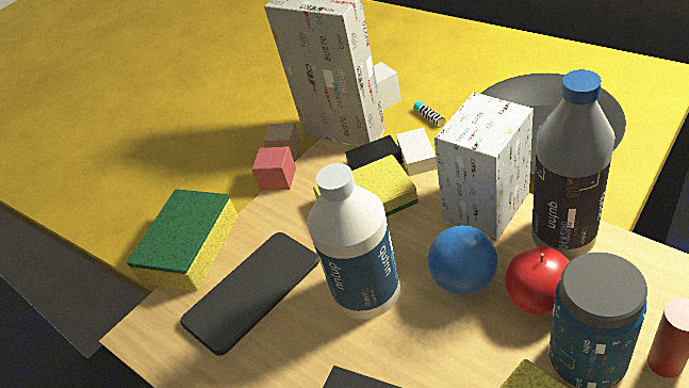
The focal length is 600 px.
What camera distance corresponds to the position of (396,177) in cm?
66.8

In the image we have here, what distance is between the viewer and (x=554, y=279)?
0.503 metres

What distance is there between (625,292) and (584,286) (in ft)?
0.095

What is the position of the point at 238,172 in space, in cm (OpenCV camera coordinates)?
(-13.4, -2.8, 76.8)

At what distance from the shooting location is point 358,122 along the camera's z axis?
2.366 feet

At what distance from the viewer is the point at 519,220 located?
62.4 cm

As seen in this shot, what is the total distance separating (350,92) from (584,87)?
296 mm

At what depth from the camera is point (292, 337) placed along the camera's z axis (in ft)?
1.902

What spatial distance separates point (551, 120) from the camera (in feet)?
1.627

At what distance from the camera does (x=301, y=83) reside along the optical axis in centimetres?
72.1

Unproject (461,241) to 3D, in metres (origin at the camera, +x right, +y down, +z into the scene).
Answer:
(0.107, 0.043, 0.536)

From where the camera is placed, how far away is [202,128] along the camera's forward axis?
84.6 cm

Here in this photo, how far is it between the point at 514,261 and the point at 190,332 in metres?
0.323

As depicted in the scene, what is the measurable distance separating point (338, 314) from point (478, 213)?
174mm

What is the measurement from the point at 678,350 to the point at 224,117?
637mm

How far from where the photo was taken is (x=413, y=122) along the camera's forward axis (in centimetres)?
77.1

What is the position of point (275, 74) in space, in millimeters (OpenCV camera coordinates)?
(-103, -180, 909)
